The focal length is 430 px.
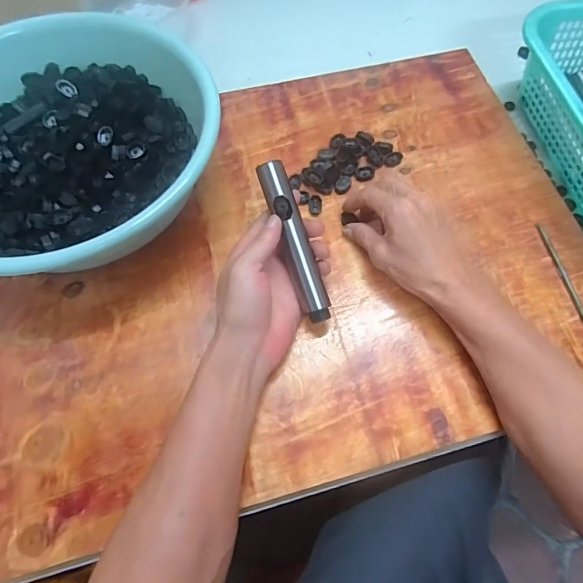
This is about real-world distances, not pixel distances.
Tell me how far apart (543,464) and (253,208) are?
0.349 m

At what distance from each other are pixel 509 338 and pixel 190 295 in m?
0.292

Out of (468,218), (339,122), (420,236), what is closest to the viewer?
(420,236)

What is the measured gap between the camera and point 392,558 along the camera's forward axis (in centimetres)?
38.5

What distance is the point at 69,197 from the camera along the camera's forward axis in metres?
0.419

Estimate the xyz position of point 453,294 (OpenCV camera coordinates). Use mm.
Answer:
(141, 2, 366)

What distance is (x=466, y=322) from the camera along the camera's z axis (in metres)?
0.361

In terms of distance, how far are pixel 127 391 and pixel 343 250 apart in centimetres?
24.0

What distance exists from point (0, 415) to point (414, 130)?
0.508 meters

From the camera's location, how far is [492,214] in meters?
0.448

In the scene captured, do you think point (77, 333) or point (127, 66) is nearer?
point (77, 333)

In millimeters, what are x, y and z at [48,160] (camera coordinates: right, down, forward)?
(-251, -136, 446)

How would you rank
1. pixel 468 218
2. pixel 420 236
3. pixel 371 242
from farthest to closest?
pixel 468 218 > pixel 371 242 > pixel 420 236

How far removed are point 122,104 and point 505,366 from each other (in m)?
0.468

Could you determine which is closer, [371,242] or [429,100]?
[371,242]

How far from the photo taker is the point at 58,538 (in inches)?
13.87

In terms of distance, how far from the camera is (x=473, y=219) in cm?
44.7

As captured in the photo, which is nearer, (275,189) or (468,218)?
(275,189)

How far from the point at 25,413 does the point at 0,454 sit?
3.3cm

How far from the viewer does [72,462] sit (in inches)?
14.70

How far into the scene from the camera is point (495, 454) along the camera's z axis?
0.446 meters

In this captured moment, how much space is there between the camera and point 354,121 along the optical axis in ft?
1.655

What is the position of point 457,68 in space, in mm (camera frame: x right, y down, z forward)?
(220, -295, 532)
